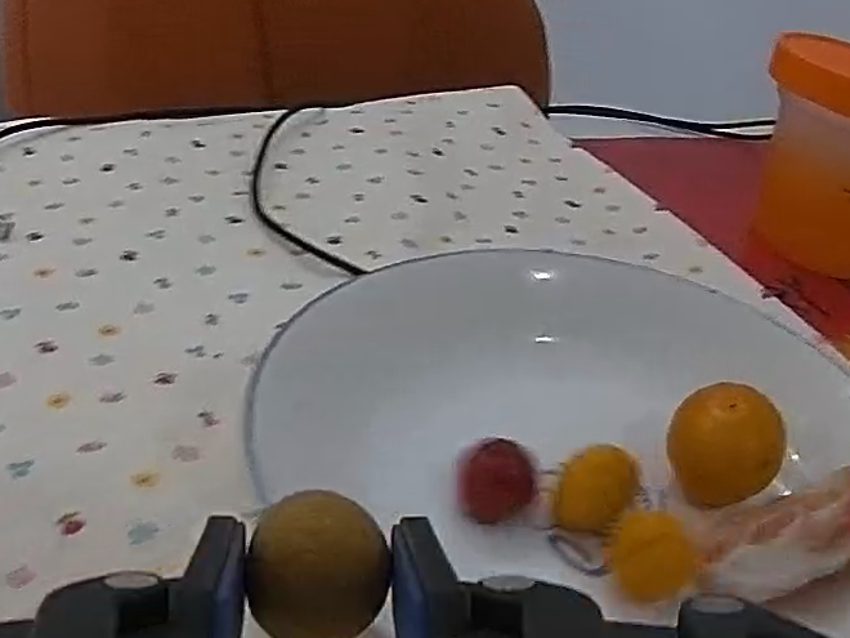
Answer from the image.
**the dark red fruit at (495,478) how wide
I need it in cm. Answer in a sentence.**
From the image, the width of the dark red fruit at (495,478) is estimated at 2.3 cm.

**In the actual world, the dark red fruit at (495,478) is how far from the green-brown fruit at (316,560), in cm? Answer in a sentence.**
Measured in 3D, the distance from the dark red fruit at (495,478) to the green-brown fruit at (316,560) is 13.8 cm.

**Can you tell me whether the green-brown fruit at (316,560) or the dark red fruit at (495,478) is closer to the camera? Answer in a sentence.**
Of the dark red fruit at (495,478) and the green-brown fruit at (316,560), the one nearer the lens is the green-brown fruit.

